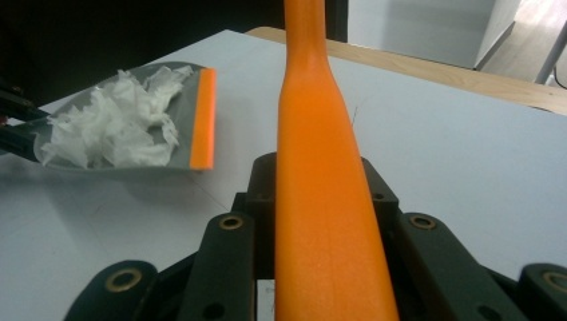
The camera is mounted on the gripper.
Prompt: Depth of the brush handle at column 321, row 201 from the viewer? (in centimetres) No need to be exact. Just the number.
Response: 7

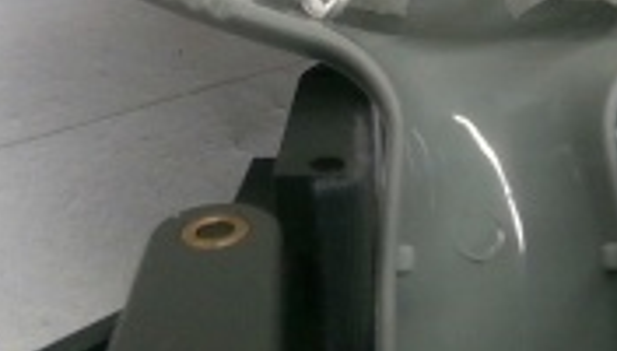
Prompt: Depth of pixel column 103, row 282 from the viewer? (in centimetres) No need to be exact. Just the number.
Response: 14

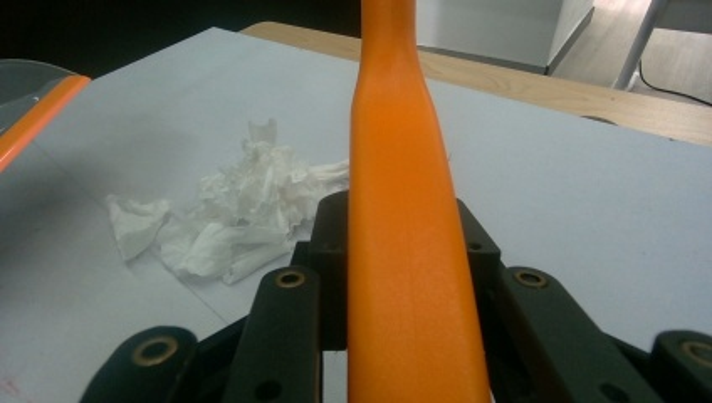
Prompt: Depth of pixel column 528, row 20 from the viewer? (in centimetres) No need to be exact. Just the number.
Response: 148

